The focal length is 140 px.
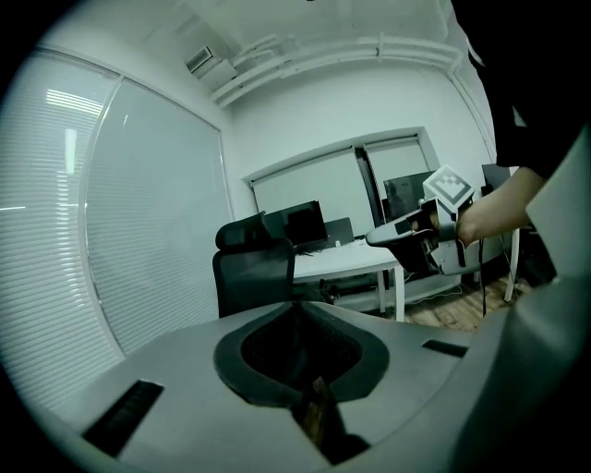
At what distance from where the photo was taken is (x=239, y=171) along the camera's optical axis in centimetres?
166.2

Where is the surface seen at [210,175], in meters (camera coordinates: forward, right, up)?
(1.180, -0.841, 0.578)

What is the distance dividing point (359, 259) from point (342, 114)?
5.419 feet

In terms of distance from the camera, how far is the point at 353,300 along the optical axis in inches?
62.00

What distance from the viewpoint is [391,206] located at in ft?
3.397

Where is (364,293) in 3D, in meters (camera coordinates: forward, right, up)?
(1.644, 0.898, -0.782)

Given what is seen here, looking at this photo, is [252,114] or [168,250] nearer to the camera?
[168,250]

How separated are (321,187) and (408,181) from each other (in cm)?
92.3

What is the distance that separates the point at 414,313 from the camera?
1.030m

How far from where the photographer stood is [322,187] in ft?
5.246

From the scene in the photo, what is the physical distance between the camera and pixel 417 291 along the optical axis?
1264 millimetres

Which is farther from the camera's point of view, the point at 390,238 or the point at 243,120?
the point at 243,120

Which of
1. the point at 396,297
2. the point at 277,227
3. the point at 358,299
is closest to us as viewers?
the point at 396,297

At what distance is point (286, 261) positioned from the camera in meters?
0.593

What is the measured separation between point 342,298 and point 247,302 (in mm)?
1437

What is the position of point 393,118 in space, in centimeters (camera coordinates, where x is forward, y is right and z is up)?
(114.6, 114.8, 135.5)

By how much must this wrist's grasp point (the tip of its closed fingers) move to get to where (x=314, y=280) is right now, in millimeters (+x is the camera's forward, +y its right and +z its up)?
(740, 109, -240)

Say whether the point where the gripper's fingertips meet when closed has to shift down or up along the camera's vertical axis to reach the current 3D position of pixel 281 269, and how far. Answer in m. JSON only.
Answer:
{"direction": "down", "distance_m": 0.102}

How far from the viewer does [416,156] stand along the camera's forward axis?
130.2cm

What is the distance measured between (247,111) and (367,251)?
2.404 meters

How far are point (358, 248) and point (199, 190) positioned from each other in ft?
4.740

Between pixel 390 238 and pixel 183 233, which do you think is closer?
pixel 390 238

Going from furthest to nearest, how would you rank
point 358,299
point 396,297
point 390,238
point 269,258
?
point 358,299
point 396,297
point 269,258
point 390,238

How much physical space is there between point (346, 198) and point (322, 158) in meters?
0.571

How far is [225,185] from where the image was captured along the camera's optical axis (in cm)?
138.5

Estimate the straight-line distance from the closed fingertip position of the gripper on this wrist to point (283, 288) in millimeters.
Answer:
503

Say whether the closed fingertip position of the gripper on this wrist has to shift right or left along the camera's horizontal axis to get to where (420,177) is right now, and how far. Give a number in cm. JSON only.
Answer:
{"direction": "right", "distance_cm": 106.4}
